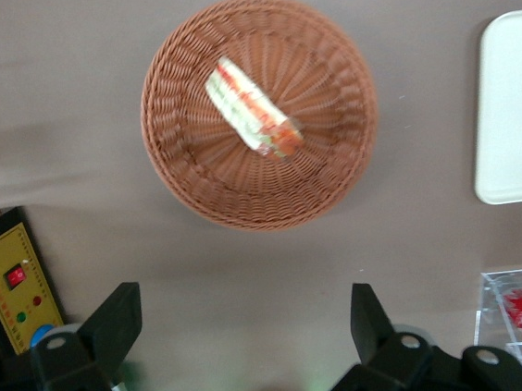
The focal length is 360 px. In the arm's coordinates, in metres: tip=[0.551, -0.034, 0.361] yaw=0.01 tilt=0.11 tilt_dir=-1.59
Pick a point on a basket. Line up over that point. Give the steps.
Basket: at (167, 165)
Where the gripper would land: (266, 142)
Offset right in the image ≈ -0.128 m
Offset up in the image ≈ -0.021 m
Image right, in the arm's axes = (cos(yaw), sin(yaw)) = (cos(0.01), sin(0.01)) = (1.000, 0.010)
Image up, in the arm's axes = (-sin(yaw), cos(yaw)) = (-0.010, 1.000)
Move = offset right · image right + offset up · image up = -0.128 · (1.000, 0.010) + (-0.021) · (-0.010, 1.000) = (-0.128, -0.022) m
Target = tip + move = (0.551, -0.034) + (-0.128, -0.022) = (0.423, -0.056) m
Length of the move = √((-0.128)² + (-0.022)²) = 0.130 m
Lined up before moving (within 0.02 m)? 0.130 ≥ 0.02, so no
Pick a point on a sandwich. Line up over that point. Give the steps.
Sandwich: at (254, 121)
Where the gripper would land: (266, 142)
Offset right in the image ≈ -0.010 m
Offset up in the image ≈ 0.045 m
Image right, in the arm's axes = (cos(yaw), sin(yaw)) = (cos(0.01), sin(0.01)) = (1.000, 0.010)
Image up, in the arm's axes = (-sin(yaw), cos(yaw)) = (-0.010, 1.000)
Move = offset right · image right + offset up · image up = -0.010 · (1.000, 0.010) + 0.045 · (-0.010, 1.000) = (-0.010, 0.045) m
Target = tip + move = (0.551, -0.034) + (-0.010, 0.045) = (0.541, 0.011) m
Length of the move = √((-0.010)² + 0.045²) = 0.046 m
Lined up before moving (within 0.02 m)? 0.046 ≥ 0.02, so no
